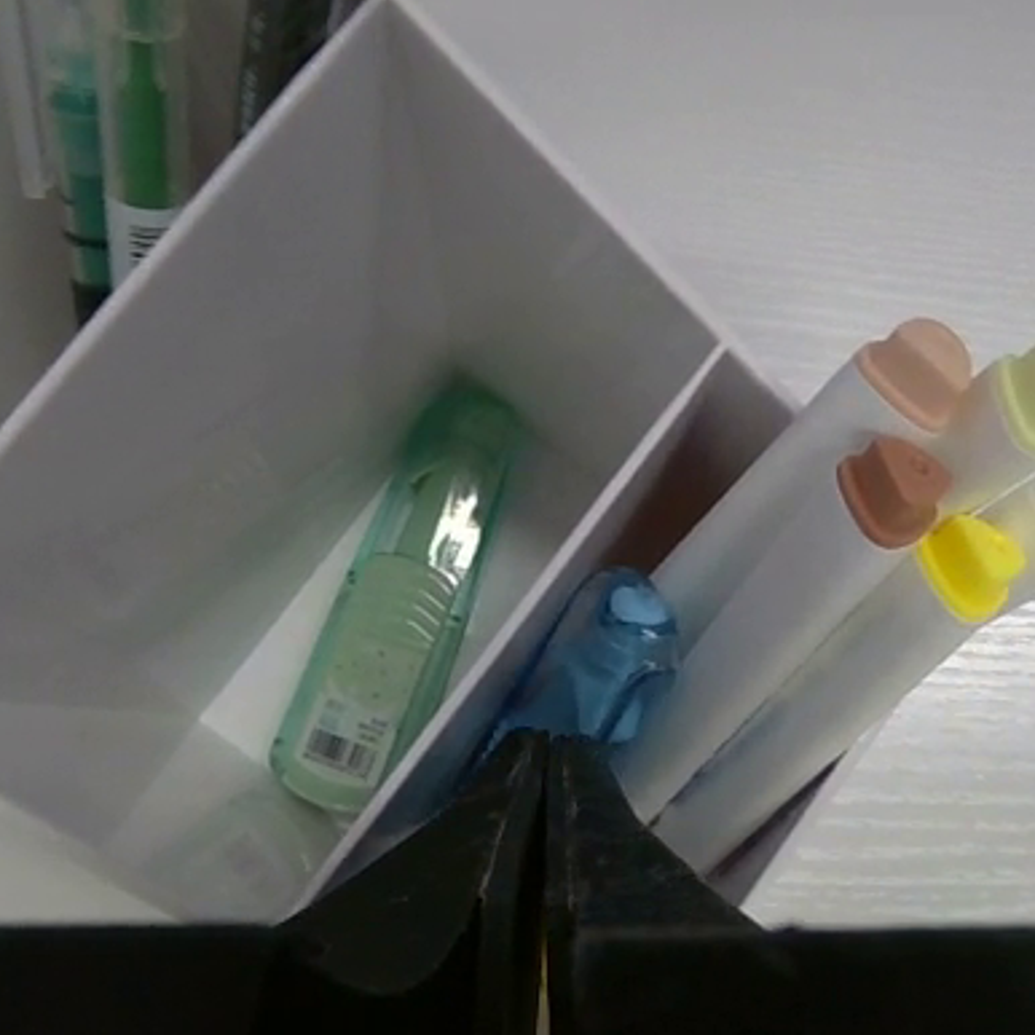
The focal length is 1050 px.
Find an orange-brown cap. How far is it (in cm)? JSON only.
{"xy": [891, 481], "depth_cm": 11.3}
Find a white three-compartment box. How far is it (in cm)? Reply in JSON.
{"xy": [87, 634], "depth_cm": 14.5}
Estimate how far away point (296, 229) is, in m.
0.122
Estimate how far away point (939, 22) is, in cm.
23.8
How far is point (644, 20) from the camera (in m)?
0.235
